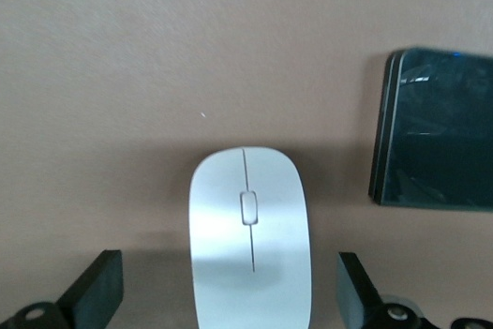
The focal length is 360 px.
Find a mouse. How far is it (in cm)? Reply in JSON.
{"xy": [248, 219], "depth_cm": 16.4}
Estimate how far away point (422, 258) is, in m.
0.21
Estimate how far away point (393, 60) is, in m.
0.19
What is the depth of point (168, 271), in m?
0.20
